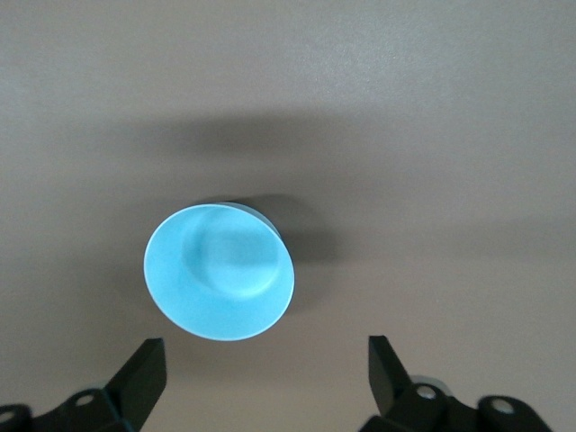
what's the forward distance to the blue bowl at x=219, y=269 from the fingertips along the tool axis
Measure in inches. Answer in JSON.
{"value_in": 6}

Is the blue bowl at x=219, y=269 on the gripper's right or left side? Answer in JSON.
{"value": "left"}

